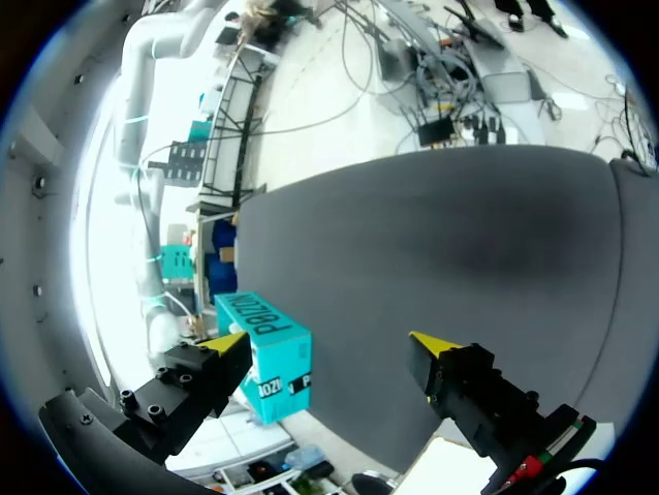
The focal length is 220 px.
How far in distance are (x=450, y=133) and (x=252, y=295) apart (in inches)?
44.00

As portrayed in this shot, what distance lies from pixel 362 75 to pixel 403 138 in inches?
33.48

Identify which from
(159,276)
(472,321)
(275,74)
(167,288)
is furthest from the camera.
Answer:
(275,74)

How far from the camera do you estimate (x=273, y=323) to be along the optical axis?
1.823 feet

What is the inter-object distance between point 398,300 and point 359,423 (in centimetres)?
33.9

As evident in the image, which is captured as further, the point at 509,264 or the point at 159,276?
the point at 159,276

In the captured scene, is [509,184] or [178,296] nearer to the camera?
[509,184]

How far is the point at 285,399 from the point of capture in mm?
483

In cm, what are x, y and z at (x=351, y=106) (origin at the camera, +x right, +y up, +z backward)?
(16.9, 108.3, -142.5)

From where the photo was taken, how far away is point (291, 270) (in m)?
0.602

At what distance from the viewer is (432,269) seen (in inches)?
12.28

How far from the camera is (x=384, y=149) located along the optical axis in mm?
1233

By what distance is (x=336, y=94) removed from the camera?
159.3 centimetres

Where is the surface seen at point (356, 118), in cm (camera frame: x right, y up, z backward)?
(19.9, 94.7, -139.2)

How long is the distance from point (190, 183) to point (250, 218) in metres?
2.166

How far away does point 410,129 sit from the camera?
1049 millimetres

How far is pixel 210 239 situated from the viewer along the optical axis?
277.3 centimetres

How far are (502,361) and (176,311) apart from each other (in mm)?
2989

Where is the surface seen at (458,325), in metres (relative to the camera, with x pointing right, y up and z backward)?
(0.194, -0.115, -0.273)

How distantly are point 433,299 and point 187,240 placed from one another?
3.027 m

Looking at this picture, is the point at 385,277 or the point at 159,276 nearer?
the point at 385,277

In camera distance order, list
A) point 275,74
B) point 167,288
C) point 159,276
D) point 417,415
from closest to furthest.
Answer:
point 417,415, point 159,276, point 167,288, point 275,74

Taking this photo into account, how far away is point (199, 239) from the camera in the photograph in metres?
2.253
